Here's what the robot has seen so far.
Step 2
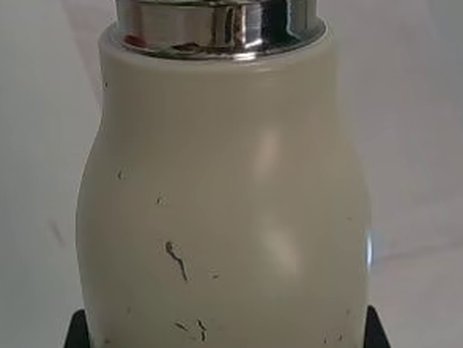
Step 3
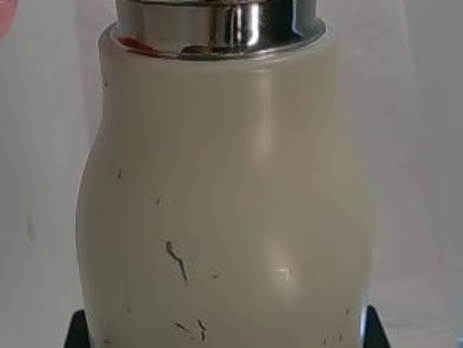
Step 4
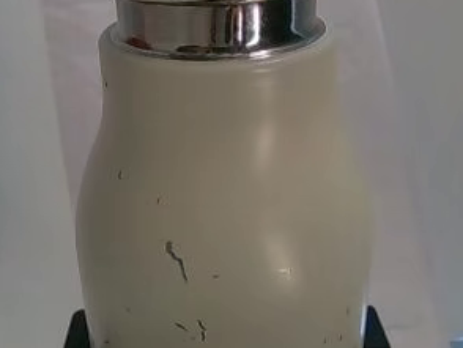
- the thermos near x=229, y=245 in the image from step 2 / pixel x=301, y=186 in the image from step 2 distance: 2 cm
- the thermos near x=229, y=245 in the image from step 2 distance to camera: 12 cm
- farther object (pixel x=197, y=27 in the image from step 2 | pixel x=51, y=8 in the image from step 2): pixel x=51, y=8 in the image from step 2
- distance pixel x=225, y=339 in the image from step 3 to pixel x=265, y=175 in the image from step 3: 4 cm
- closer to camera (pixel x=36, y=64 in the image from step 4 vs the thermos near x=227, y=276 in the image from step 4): the thermos near x=227, y=276 in the image from step 4
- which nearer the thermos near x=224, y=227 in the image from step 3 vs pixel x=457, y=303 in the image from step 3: the thermos near x=224, y=227 in the image from step 3
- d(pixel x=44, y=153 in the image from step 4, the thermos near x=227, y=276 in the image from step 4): 40 cm
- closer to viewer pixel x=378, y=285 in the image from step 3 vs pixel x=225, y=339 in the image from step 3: pixel x=225, y=339 in the image from step 3
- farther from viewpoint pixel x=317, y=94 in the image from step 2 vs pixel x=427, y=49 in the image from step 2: pixel x=427, y=49 in the image from step 2
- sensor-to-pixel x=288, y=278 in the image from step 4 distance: 13 cm
